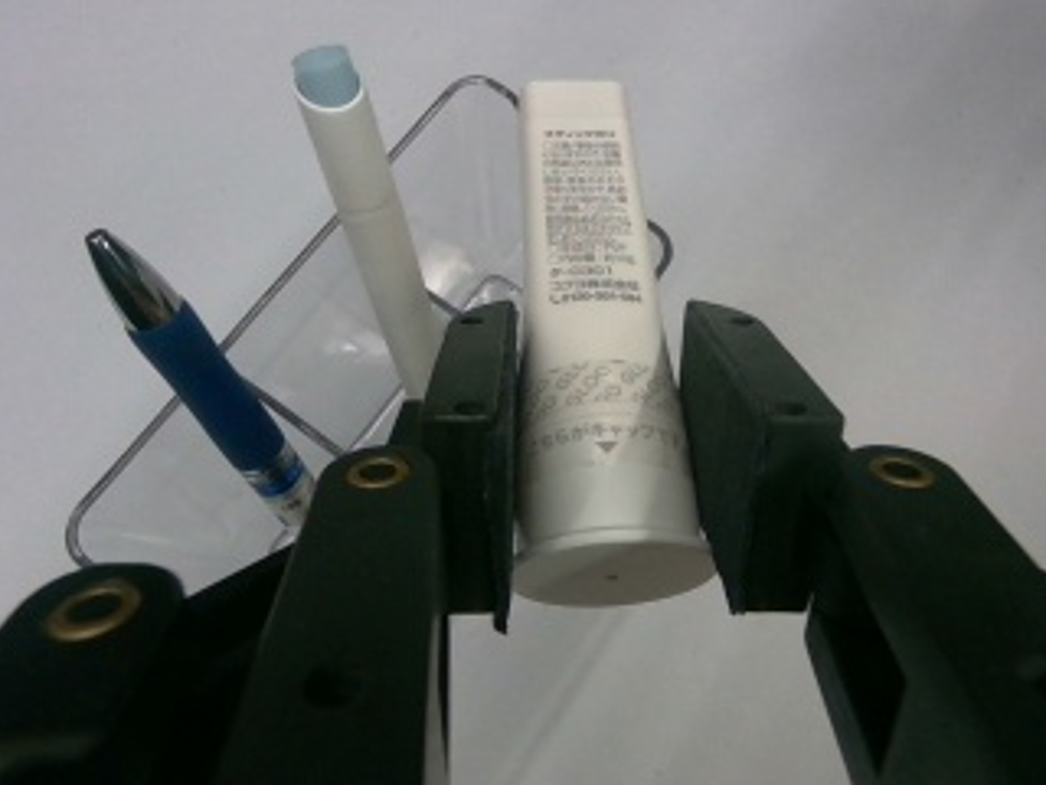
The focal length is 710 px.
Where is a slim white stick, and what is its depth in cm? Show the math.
Location: (367, 230)
Edge pixels: (343, 230), (402, 210)
Size in pixels = sqrt((402 - 343)^2 + (230 - 210)^2) = 62 px
Real size ≈ 1.2 cm
Distance = focal length * real size / size in pixels = 710 * 1.2 / 62 = 13.7 cm
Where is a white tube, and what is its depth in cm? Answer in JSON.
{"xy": [599, 345], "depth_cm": 8.8}
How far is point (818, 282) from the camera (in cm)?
25.8
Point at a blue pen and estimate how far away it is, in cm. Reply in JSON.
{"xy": [201, 381], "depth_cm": 12.8}
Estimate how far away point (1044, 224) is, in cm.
26.5
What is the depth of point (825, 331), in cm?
25.3
